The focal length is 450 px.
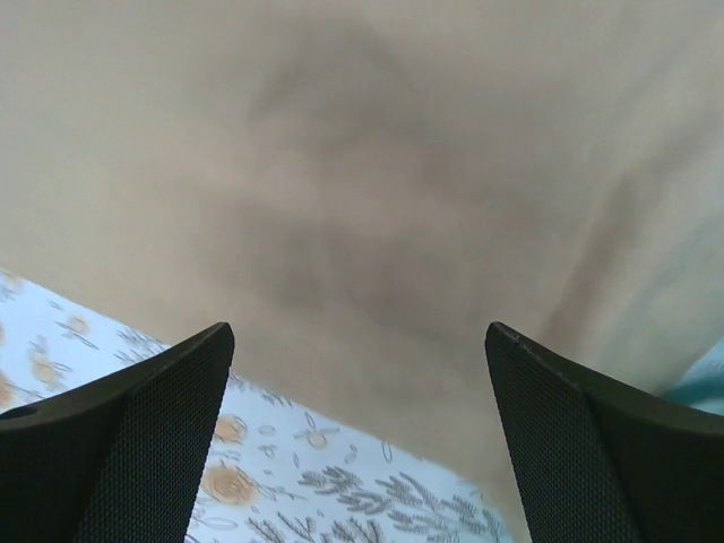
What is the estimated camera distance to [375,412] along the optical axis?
0.675 ft

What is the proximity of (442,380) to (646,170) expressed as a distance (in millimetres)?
112

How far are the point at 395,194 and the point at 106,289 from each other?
14.4 centimetres

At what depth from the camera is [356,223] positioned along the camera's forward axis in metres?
0.176

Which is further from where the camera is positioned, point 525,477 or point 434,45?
point 434,45

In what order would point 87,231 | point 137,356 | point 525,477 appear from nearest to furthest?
point 525,477
point 87,231
point 137,356

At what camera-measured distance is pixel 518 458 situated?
4.67 inches

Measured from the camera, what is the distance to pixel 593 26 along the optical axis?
0.460 feet

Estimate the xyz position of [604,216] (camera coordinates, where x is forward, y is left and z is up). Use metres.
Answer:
(0.159, -0.087, 0.022)

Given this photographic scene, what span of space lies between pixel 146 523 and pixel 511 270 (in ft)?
0.462

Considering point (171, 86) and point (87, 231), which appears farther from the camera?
point (87, 231)

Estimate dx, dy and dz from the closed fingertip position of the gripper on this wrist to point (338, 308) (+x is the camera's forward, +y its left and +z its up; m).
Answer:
(0.041, 0.009, 0.006)

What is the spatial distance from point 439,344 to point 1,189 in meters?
0.209

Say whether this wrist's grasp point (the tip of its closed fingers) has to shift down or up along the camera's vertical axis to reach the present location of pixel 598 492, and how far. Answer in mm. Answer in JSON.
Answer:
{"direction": "down", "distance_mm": 19}

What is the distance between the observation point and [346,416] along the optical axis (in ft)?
0.688

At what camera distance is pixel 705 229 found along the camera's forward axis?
0.155 m

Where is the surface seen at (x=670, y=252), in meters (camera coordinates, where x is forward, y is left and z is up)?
(0.159, -0.111, 0.009)

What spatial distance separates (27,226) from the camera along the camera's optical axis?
205 mm

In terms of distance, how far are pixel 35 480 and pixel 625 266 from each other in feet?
0.587

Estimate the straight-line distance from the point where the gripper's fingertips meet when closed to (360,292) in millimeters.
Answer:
39

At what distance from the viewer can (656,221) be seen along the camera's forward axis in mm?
156

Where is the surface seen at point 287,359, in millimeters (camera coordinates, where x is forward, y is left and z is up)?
(204, 34, -38)

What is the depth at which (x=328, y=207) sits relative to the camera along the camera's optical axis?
0.577ft

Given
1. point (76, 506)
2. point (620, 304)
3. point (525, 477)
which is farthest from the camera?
point (620, 304)

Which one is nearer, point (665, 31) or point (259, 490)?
point (665, 31)

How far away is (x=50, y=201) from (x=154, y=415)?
0.509 feet

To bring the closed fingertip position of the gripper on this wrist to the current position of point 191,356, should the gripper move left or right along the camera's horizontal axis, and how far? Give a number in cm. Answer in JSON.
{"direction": "left", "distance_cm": 4.3}
